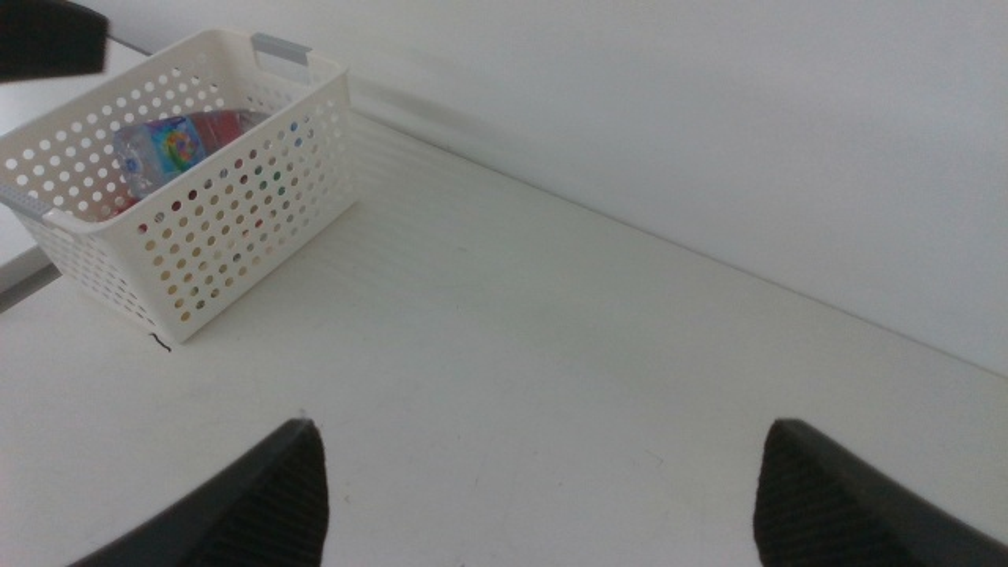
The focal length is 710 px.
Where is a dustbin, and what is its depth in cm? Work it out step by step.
Position in the image: (207, 213)
Edge pixels: (58, 267), (323, 57)
Apparent size = sqrt((323 - 58)^2 + (267 - 57)^2) = 338 px
Actual size: about 28.3 cm
Depth = focal length * actual size / apparent size = 710 * 28.3 / 338 = 59.4 cm
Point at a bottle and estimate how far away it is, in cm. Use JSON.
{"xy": [166, 144], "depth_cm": 63.4}
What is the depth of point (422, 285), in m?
0.632
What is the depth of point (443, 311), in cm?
60.8
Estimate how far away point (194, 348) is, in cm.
58.7
